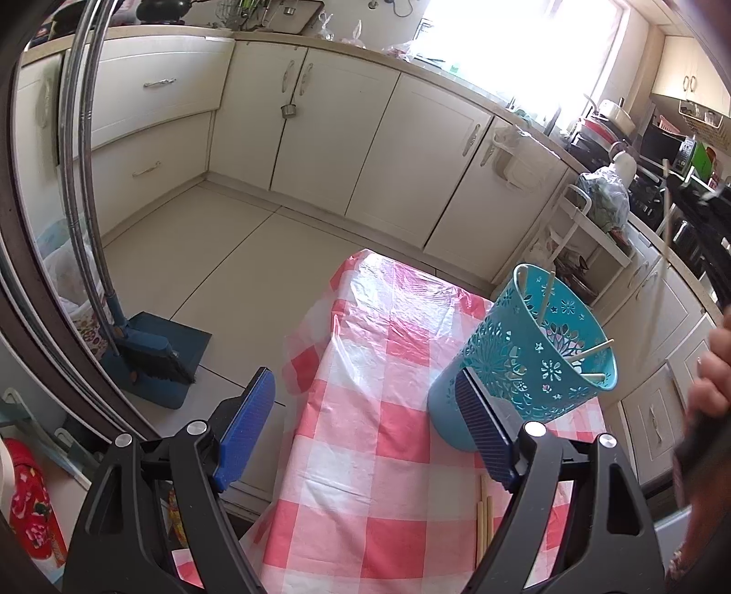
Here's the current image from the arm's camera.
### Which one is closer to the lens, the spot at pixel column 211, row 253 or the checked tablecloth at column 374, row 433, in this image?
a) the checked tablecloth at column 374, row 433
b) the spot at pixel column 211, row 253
a)

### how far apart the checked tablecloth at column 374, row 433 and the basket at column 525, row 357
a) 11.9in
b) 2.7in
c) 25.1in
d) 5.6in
d)

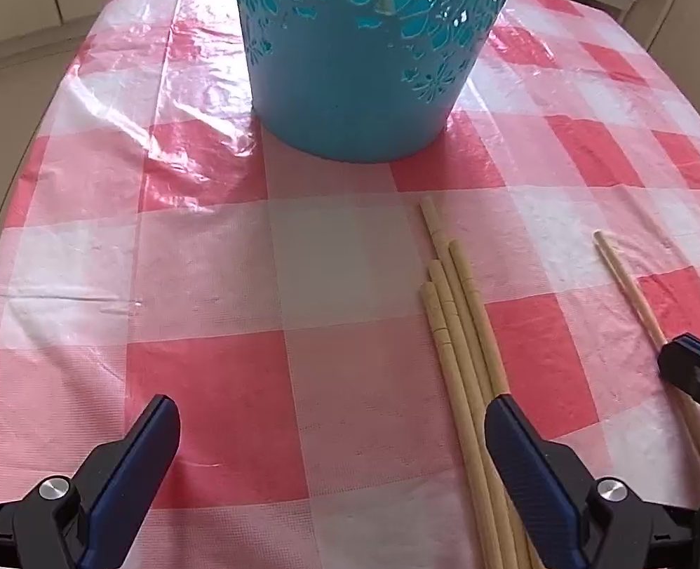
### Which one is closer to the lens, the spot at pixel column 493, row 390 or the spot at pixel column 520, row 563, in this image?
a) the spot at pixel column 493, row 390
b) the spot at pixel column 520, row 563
b)

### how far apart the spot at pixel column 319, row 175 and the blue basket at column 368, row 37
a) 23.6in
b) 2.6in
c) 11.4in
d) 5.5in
b)

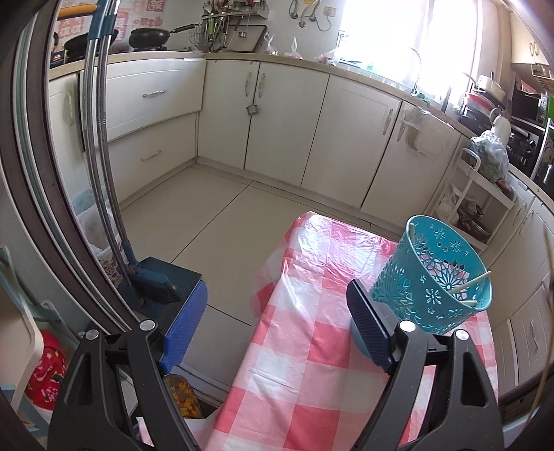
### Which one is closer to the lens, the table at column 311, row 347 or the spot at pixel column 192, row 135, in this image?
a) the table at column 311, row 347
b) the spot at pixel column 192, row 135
a)

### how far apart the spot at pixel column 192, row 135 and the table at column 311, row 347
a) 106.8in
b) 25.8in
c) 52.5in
c)

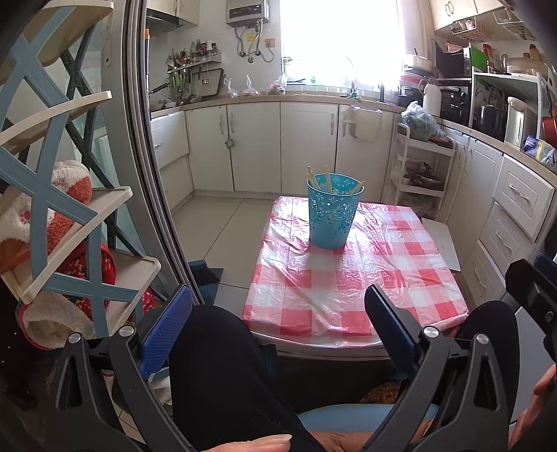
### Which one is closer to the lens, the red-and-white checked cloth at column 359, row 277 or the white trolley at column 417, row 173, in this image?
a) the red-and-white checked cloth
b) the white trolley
a)

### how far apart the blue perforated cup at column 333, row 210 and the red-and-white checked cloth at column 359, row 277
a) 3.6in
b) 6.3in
b)

